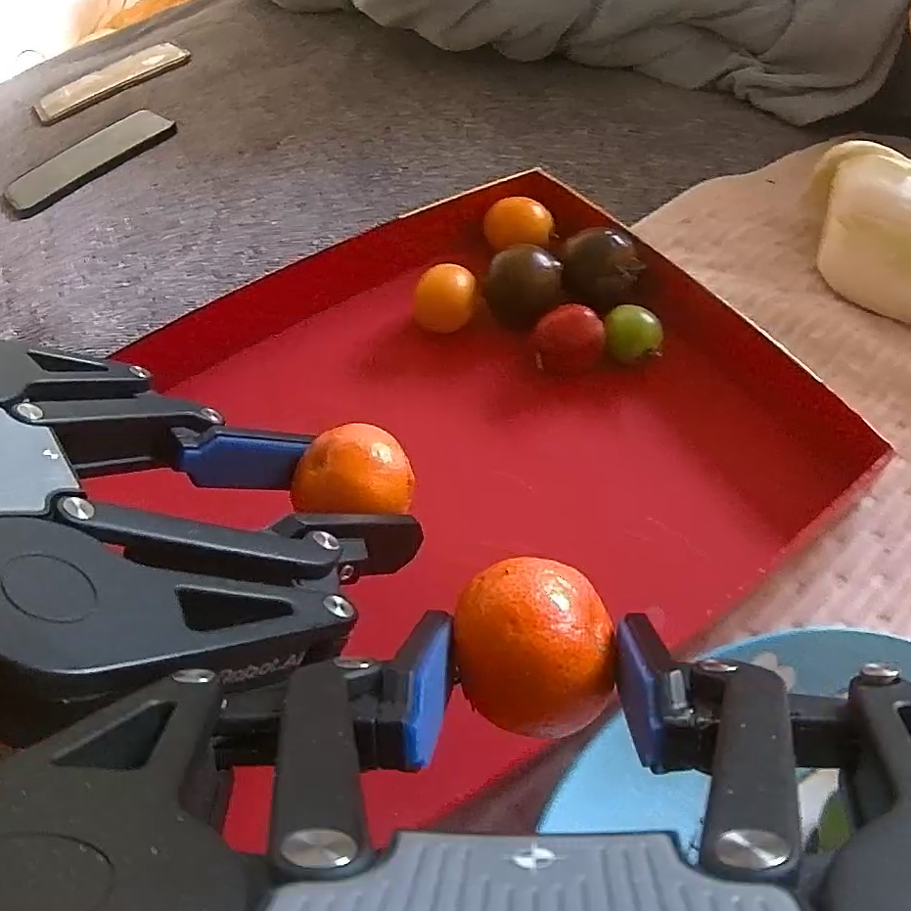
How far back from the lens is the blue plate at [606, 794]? 8.2 inches
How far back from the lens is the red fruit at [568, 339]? 12.3 inches
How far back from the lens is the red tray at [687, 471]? 11.7 inches
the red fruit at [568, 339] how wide 1.2 inches
